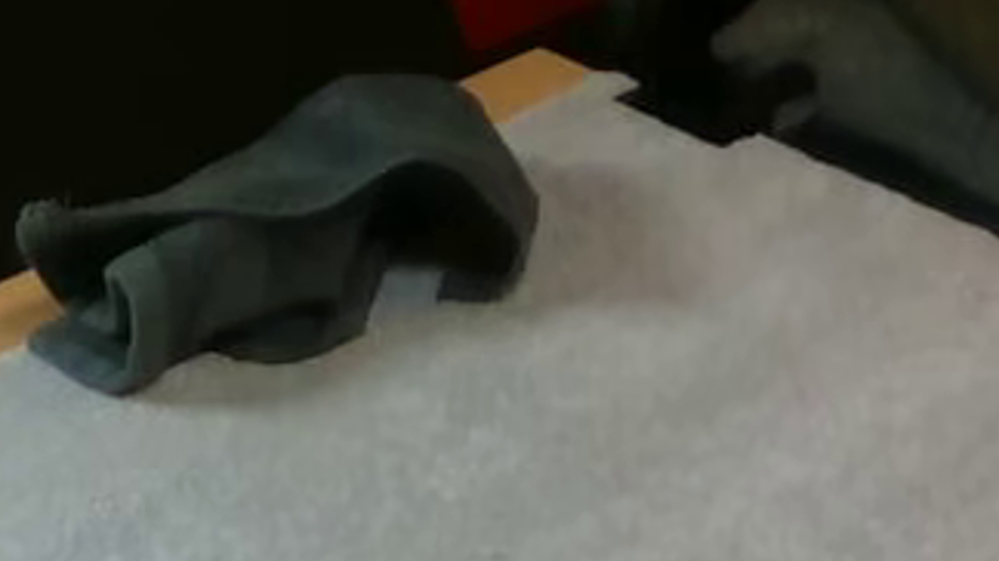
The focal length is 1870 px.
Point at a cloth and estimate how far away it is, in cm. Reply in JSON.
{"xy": [260, 257], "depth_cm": 71.9}
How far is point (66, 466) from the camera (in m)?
0.693
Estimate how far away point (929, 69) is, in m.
0.991
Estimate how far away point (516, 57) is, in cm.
100.0
